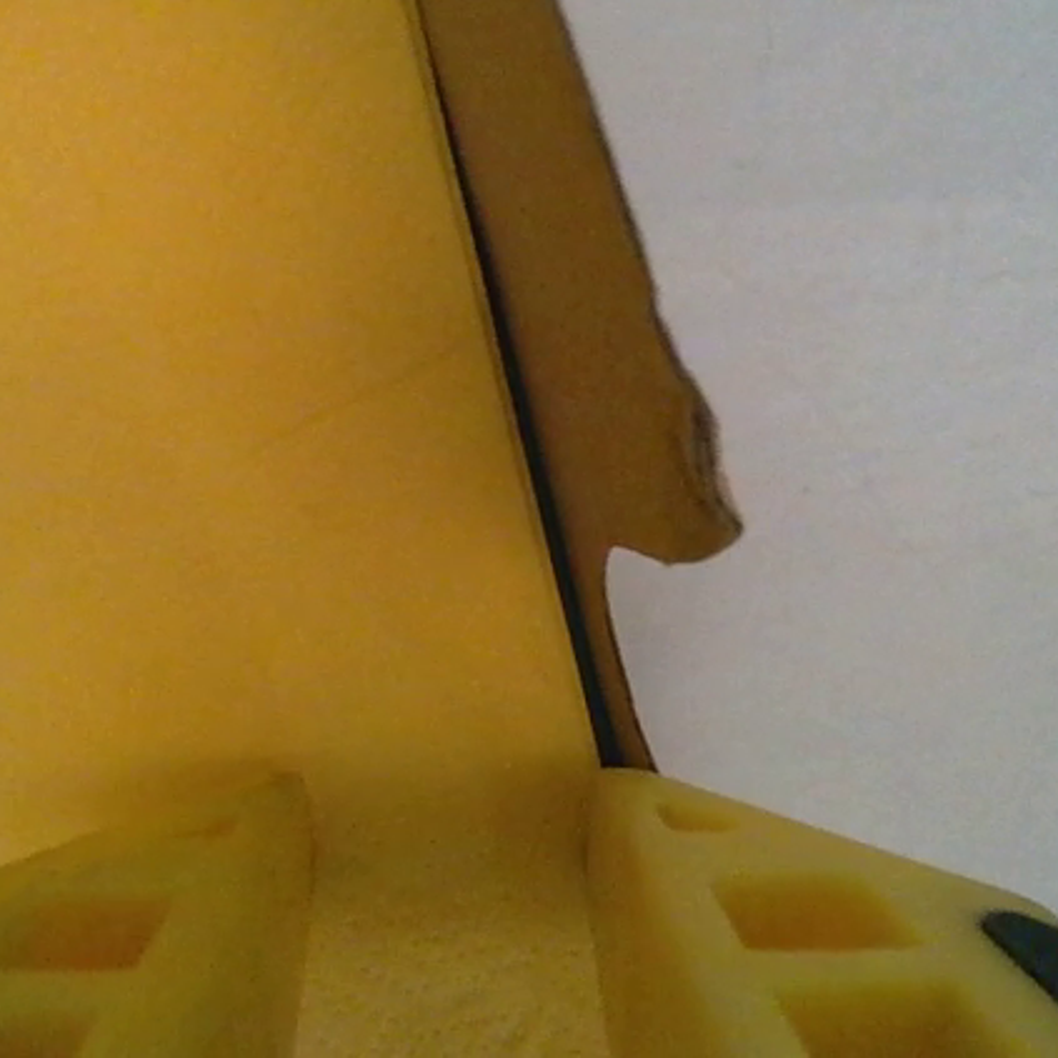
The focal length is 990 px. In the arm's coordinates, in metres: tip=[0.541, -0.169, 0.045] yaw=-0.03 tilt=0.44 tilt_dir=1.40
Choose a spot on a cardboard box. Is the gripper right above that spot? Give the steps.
Cardboard box: at (561, 233)
Where the gripper would land: (448, 822)
Offset right in the picture ~ 0.006 m
Offset up in the picture ~ 0.050 m
Picture right, in the arm's axes = (cos(yaw), sin(yaw)) = (cos(-0.03), sin(-0.03)) = (1.000, -0.030)
Picture up, in the arm's axes = (-sin(yaw), cos(yaw)) = (0.030, 1.000)
Move = offset right * picture right + offset up * picture up = 0.006 * (1.000, -0.030) + 0.050 * (0.030, 1.000) = (0.007, 0.050) m
Goal = tip + move = (0.541, -0.169) + (0.007, 0.050) = (0.548, -0.119) m
Length of the move = sqrt(0.007**2 + 0.050**2) = 0.050 m
Lined up (within 0.02 m)? 0.050 >= 0.02, so no
